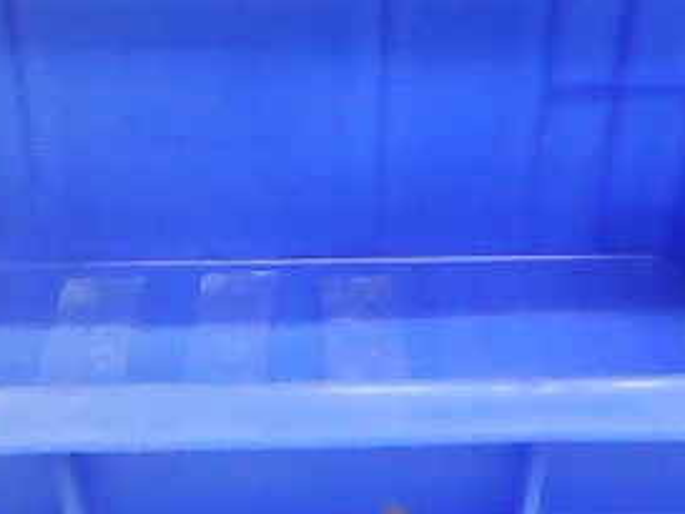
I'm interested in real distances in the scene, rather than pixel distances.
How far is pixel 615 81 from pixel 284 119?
0.131 meters

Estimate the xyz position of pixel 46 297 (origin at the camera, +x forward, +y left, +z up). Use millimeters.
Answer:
(496, 118, -16)

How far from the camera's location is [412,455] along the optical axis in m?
0.184

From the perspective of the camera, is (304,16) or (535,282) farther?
(535,282)

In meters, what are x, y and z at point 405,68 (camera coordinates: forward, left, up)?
(0.479, -0.024, 0.073)

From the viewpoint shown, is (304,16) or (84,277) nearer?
(304,16)

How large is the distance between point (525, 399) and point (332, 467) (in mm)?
31

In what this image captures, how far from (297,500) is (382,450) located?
0.016 metres

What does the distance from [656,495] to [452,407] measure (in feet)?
0.121

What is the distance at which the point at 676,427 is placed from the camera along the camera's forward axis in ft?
0.580

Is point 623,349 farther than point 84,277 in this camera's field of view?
No

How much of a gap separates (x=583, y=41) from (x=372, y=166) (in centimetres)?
9.6

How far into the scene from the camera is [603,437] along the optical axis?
17.7 cm

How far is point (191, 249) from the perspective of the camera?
0.514 m

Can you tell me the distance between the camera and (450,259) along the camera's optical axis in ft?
1.712

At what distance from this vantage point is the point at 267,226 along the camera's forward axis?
511 millimetres

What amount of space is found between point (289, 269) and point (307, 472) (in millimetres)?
333

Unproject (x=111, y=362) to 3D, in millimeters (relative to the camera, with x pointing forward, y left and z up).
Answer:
(463, 86, -39)

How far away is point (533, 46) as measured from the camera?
47.7 centimetres

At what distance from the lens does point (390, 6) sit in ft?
1.526

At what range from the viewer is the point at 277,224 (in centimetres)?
51.0
